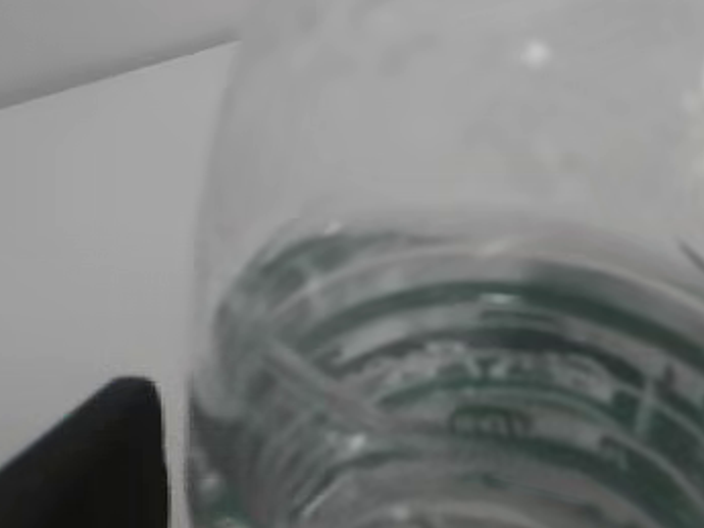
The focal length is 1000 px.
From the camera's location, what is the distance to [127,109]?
1.094 feet

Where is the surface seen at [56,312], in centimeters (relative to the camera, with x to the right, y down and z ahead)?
(-6.5, 1.0, 23.4)

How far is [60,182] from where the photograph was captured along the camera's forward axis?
288mm

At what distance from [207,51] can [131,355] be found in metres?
0.189

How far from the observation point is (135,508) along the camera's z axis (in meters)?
0.116

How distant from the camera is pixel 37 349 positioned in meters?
0.223

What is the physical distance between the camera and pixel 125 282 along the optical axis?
24.6 cm

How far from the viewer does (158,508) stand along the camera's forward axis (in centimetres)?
12.3

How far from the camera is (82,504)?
0.336 ft

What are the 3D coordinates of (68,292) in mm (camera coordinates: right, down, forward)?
(-64, 6, 242)

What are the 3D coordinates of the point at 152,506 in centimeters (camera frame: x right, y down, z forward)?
(-2.2, 2.7, 12.1)

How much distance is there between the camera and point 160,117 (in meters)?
0.329

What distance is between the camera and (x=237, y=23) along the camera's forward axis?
0.416 metres
